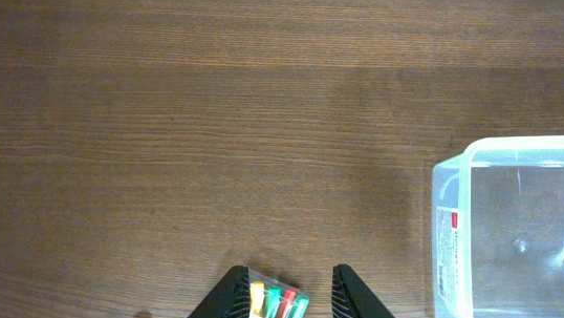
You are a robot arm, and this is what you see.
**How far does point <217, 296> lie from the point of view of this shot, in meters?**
0.074 m

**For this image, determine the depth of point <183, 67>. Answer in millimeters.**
371 mm

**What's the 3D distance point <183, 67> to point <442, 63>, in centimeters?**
27.3 cm

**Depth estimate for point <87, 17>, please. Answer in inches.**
15.3 in

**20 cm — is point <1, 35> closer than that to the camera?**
no

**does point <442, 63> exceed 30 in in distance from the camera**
no

